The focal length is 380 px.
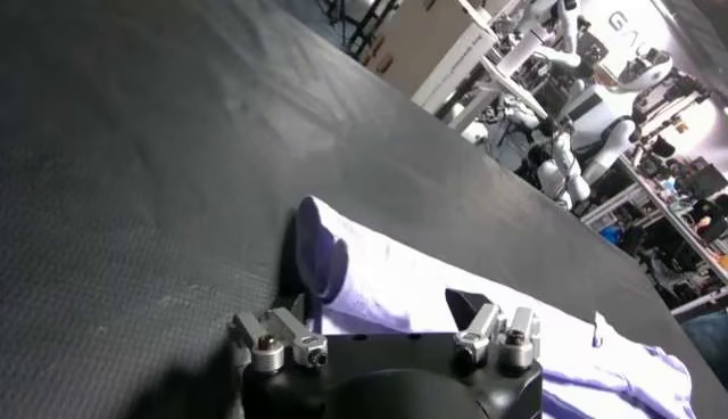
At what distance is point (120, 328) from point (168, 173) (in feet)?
0.30

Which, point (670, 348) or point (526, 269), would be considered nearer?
point (526, 269)

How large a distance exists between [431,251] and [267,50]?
24.7cm

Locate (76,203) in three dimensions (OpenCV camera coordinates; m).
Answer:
(-0.137, -0.004, 0.175)

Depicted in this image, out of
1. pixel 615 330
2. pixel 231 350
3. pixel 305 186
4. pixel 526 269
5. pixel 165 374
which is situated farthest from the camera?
pixel 615 330

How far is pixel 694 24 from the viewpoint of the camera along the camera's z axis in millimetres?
3963

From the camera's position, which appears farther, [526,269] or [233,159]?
[526,269]

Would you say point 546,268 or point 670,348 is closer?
point 546,268

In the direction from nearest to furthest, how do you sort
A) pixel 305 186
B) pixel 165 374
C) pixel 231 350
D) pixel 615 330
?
pixel 165 374 → pixel 231 350 → pixel 305 186 → pixel 615 330

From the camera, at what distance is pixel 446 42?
121.0cm

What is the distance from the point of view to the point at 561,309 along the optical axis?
16.52 inches

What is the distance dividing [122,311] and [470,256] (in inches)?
11.58

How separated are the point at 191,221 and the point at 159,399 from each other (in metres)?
0.09

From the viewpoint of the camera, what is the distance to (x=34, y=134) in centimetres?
18.2

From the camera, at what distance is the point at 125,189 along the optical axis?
19.4cm

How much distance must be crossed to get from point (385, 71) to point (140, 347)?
5.003 feet

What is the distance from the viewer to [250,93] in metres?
0.31

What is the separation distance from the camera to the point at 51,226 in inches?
6.44

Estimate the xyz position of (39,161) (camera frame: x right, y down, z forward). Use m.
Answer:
(-0.155, -0.024, 0.176)

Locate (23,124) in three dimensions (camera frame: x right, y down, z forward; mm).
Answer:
(-168, -42, 182)

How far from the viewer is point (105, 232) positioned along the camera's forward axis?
175 millimetres

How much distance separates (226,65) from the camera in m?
0.31

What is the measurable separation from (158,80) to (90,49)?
0.04 m
